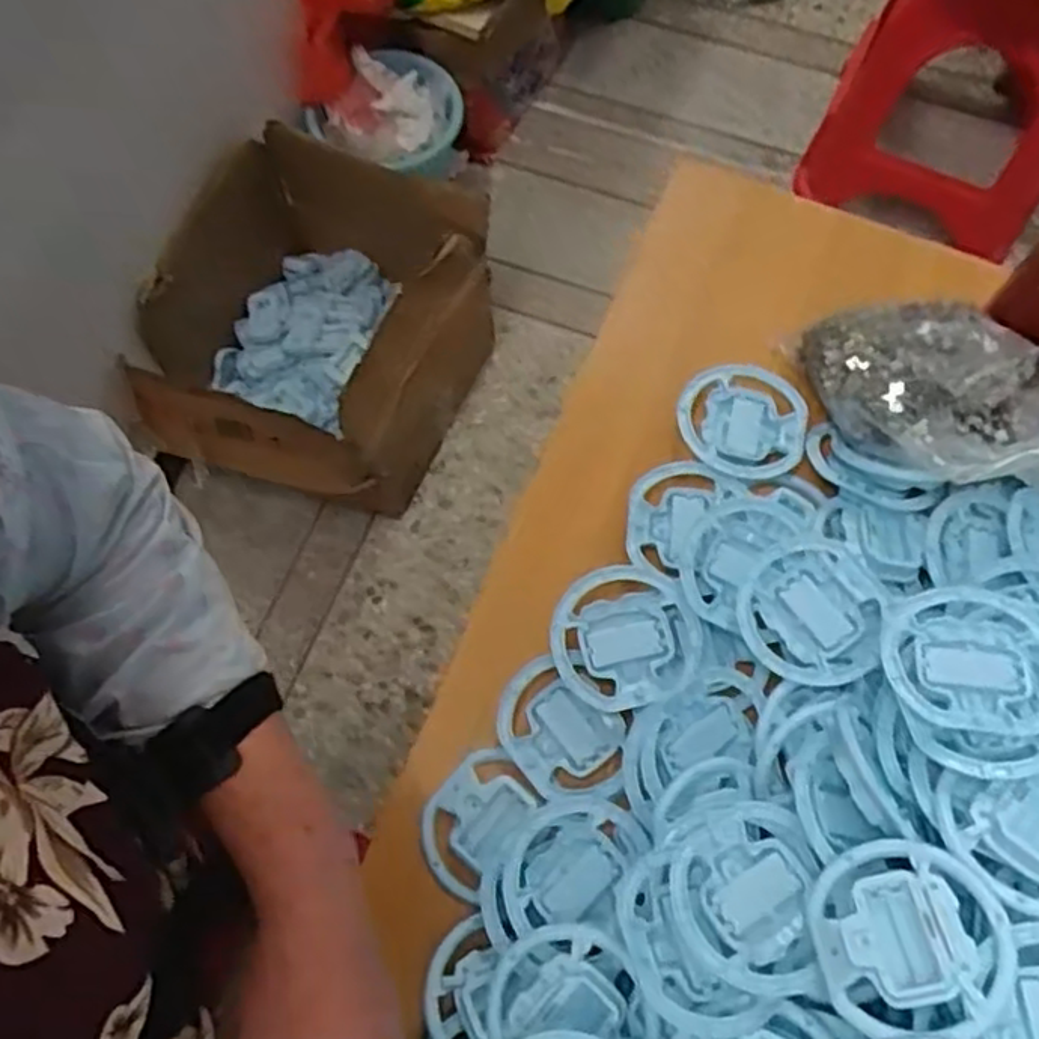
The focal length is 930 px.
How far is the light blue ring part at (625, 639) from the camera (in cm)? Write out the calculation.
Opposite edges: (549, 639), (702, 639)
Real size: about 11.0 cm
Size in pixels = 702 - 549 = 153 px
Depth = focal length * real size / size in pixels = 930 * 11.0 / 153 = 66.9 cm
